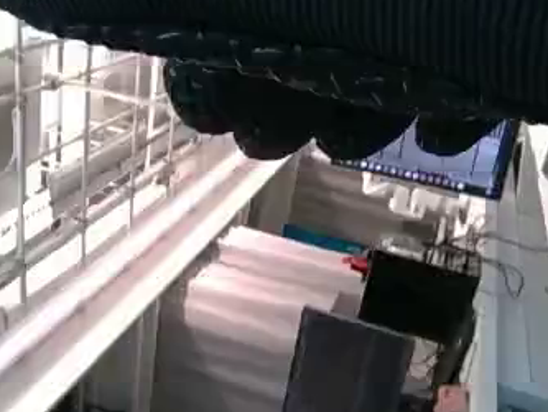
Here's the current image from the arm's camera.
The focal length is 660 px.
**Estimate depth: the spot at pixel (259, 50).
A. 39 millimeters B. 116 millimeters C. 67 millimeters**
C. 67 millimeters

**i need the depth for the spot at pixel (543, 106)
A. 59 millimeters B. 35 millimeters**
A. 59 millimeters

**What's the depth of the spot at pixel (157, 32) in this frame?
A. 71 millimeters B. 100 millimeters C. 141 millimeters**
A. 71 millimeters

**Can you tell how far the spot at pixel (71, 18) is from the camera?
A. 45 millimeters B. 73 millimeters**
B. 73 millimeters

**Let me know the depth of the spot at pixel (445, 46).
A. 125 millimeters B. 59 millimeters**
B. 59 millimeters

